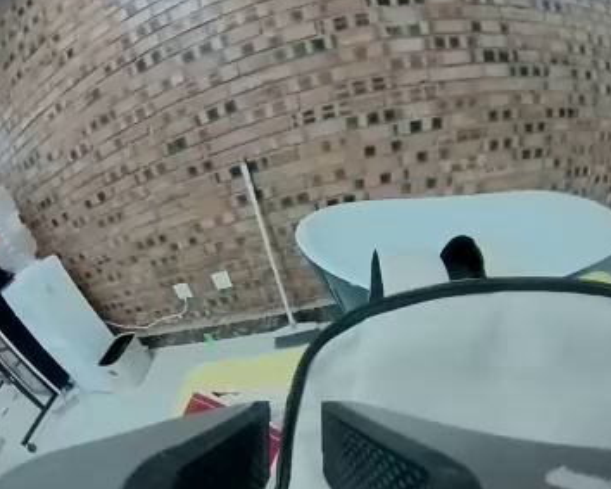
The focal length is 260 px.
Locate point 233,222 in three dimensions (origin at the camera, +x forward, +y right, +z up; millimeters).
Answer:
(1122, -313, 102)

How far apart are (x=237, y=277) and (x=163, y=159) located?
0.64 meters

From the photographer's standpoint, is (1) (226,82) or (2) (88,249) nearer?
(1) (226,82)

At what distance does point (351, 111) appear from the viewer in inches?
36.62

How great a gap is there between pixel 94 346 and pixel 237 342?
0.85m

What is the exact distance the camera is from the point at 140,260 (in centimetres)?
120.4

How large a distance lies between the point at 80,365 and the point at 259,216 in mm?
1328

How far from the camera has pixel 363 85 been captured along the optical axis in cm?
88.7

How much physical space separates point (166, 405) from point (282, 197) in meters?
1.20

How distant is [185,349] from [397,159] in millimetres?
1530

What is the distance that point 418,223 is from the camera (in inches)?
39.52

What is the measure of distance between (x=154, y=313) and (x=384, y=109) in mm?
1557

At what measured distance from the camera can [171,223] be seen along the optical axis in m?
1.12

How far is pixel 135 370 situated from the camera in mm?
1221

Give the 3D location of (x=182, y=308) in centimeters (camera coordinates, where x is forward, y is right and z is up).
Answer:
(134.3, -69.5, -35.1)

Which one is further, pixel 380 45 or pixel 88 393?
pixel 88 393

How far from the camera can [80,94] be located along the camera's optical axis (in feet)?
2.73

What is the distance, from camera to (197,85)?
2.863ft

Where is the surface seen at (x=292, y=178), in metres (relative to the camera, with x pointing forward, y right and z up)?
(1.044, -0.051, 0.265)

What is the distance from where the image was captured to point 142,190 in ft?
3.43
